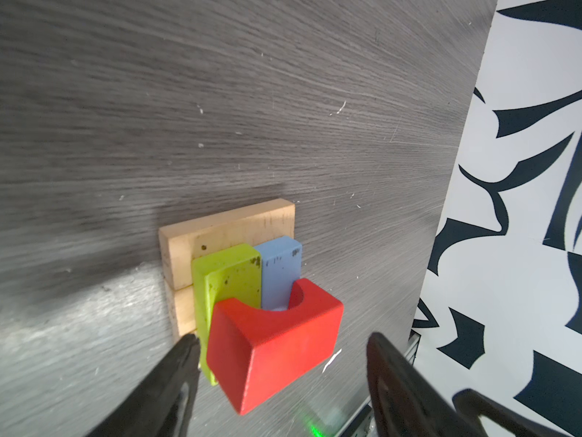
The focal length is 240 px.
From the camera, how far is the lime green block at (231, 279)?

Roughly 11.1 cm.

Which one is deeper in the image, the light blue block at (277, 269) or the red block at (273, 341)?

Looks like the light blue block.

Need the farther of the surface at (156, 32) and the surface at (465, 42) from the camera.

The surface at (465, 42), I'd say.

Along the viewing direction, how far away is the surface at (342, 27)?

That's 15.4 cm.

